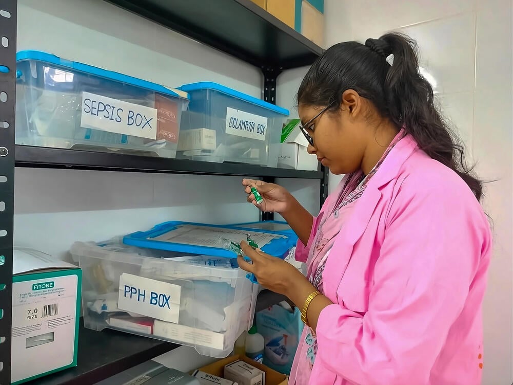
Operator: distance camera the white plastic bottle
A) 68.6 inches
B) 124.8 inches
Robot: A) 68.6 inches
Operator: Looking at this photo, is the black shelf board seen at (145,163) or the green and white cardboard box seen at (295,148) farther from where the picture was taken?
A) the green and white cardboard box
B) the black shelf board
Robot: A) the green and white cardboard box
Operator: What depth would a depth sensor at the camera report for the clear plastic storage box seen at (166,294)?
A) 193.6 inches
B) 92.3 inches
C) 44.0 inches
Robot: C) 44.0 inches
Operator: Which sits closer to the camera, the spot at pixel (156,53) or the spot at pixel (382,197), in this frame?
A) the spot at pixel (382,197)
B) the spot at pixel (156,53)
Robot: A) the spot at pixel (382,197)
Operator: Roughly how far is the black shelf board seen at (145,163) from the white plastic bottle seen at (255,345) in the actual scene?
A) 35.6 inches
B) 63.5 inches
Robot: A) 35.6 inches
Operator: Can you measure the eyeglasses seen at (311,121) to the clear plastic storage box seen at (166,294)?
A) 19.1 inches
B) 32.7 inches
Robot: A) 19.1 inches
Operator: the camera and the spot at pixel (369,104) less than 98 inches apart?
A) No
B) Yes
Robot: B) Yes
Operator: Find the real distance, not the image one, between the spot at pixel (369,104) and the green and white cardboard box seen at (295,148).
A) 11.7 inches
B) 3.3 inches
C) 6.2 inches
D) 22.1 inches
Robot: D) 22.1 inches
